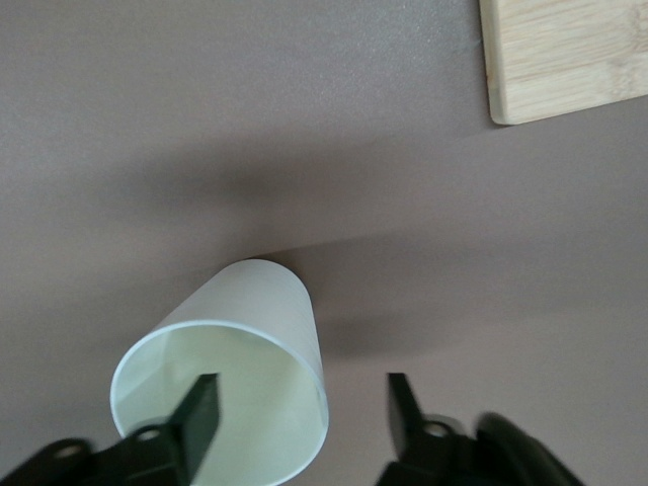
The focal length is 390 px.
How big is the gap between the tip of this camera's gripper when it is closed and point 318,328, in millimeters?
54

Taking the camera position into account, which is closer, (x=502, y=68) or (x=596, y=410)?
(x=502, y=68)

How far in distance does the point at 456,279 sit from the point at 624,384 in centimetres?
12.4

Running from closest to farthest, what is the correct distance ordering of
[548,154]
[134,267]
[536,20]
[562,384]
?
[536,20] < [548,154] < [134,267] < [562,384]

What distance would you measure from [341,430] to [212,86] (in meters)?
0.205

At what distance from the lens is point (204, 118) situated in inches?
7.09

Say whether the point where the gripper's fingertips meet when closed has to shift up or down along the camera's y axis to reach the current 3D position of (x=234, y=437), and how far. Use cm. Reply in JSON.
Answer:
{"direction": "down", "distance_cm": 2.1}

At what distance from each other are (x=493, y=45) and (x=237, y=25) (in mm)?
108

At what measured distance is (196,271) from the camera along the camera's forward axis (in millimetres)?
205

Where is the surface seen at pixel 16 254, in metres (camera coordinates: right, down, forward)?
(-0.162, 0.005, 0.202)

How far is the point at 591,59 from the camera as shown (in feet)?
0.523

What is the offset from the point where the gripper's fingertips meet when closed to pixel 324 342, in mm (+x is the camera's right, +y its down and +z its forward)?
(10, -5, 55)

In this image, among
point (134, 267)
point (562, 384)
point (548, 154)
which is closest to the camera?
point (548, 154)

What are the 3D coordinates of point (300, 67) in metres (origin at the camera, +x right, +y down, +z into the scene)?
(-0.012, -0.078, 0.173)

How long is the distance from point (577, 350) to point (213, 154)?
0.732ft

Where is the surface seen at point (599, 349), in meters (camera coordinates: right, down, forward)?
(0.154, 0.059, 0.218)

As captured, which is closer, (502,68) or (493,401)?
(502,68)

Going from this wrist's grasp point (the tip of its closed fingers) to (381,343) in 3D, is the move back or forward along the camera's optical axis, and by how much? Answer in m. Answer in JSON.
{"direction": "forward", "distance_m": 0.054}

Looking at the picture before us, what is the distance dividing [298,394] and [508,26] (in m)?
0.177

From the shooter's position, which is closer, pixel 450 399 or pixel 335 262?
pixel 335 262

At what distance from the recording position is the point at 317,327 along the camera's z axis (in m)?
0.215

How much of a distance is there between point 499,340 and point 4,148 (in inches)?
10.65

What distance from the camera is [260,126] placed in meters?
0.181

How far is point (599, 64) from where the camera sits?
16.0cm

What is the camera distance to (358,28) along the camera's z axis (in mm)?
168

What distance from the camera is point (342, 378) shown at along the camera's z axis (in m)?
0.225

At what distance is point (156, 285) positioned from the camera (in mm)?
207
